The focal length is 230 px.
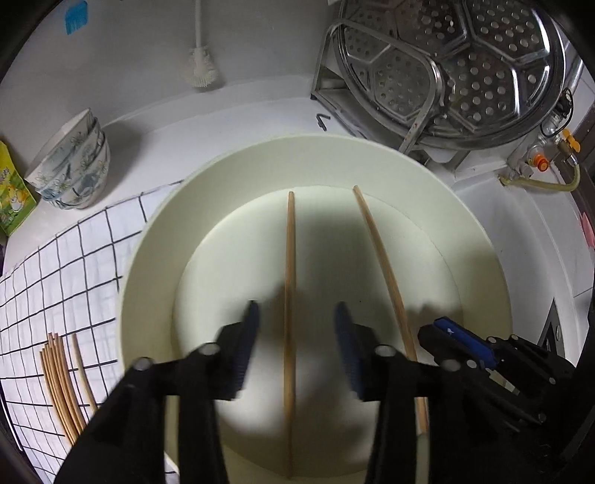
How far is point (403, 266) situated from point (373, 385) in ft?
0.498

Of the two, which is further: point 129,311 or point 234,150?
point 234,150

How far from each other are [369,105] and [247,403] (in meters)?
0.351

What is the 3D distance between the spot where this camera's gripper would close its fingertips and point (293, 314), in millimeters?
38

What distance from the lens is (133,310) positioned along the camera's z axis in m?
0.105

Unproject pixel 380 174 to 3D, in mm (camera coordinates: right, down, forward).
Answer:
(80, -72, 201)

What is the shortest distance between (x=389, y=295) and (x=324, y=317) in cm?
6.2

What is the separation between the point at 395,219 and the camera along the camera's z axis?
0.217 m

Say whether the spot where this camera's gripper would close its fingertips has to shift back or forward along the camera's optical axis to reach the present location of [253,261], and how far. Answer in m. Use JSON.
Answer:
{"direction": "forward", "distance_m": 0.049}

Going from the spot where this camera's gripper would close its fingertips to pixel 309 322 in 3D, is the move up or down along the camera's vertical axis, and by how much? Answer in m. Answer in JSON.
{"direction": "down", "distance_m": 0.020}

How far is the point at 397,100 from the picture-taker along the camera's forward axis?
0.213 metres

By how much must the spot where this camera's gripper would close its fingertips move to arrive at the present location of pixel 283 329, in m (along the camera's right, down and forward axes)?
(-0.010, 0.023, 0.029)

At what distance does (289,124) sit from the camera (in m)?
0.306

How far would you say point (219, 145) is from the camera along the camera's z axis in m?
0.269

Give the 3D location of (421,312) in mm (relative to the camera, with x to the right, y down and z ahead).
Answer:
(113, 57, 179)

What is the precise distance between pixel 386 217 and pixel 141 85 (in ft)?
1.217

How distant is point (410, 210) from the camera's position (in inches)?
8.40

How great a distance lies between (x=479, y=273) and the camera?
0.166m

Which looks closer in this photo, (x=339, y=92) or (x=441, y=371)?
(x=441, y=371)

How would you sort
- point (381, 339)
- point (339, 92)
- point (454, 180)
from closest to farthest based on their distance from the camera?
point (381, 339) < point (454, 180) < point (339, 92)

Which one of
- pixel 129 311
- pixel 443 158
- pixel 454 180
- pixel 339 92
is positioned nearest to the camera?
pixel 129 311

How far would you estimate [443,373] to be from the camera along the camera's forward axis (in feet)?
0.205

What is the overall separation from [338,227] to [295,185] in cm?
5.7

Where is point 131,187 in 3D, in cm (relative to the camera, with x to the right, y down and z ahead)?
(-20.8, -7.9, 22.4)

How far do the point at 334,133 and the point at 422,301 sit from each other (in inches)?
10.31

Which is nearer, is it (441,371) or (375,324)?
(441,371)

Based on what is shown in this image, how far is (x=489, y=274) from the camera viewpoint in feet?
0.511
